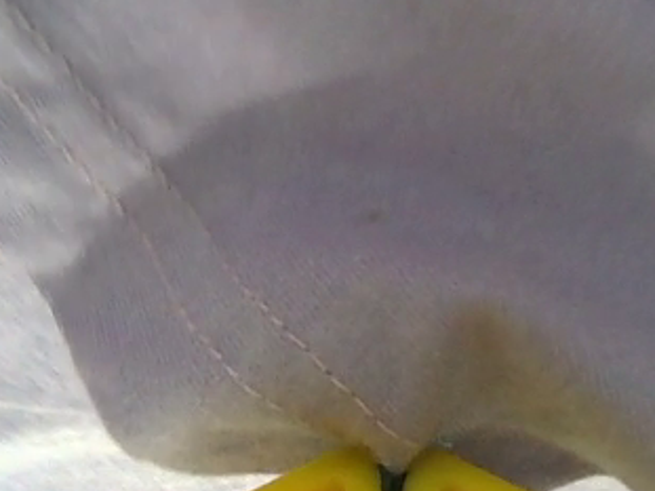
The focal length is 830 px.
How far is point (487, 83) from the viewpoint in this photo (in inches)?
3.62

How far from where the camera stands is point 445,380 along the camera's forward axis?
10.3 cm

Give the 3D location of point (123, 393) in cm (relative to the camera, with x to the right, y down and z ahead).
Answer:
(-2.8, 2.0, 11.9)

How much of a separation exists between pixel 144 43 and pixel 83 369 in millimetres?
49

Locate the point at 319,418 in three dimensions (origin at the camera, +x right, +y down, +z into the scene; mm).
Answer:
(-1, 22, 109)

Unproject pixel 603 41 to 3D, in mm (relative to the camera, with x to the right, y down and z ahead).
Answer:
(30, -22, 87)

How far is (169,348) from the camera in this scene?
0.113m

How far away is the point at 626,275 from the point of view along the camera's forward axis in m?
0.098

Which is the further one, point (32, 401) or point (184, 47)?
point (32, 401)

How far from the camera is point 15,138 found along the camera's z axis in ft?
0.341

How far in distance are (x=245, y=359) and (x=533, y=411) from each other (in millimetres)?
37

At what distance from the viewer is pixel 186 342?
11.2 centimetres

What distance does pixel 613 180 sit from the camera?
0.095 m

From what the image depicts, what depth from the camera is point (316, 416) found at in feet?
0.357

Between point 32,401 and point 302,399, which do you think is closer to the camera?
point 302,399

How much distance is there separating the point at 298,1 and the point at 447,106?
2.1 cm

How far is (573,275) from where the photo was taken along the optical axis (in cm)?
9.8

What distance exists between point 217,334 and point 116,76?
3.5cm

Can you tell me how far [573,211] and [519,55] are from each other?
20 millimetres

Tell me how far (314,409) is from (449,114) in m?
0.042
